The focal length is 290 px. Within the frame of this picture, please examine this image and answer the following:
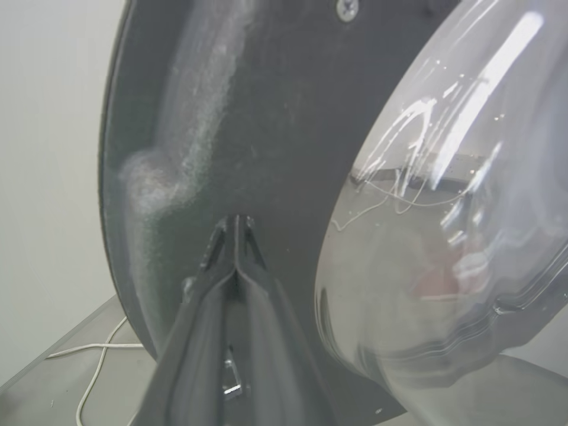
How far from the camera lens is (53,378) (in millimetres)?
550

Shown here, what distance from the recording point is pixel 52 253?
0.462 metres

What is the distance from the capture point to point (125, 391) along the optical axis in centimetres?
55.6

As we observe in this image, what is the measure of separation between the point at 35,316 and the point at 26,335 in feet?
0.137

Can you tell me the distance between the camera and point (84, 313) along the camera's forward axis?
0.581 meters

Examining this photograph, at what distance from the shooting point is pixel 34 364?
0.516m

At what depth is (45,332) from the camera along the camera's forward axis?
507 mm

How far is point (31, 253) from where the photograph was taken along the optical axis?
0.430 m

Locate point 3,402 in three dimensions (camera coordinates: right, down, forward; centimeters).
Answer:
(-54.5, 37.4, 48.9)

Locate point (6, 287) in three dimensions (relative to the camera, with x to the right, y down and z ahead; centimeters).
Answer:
(-45.0, 12.3, 41.2)

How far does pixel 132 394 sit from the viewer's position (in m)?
0.555

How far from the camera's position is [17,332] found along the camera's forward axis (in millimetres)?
455

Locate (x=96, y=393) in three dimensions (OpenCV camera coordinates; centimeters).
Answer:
(-37.6, 36.7, 54.2)
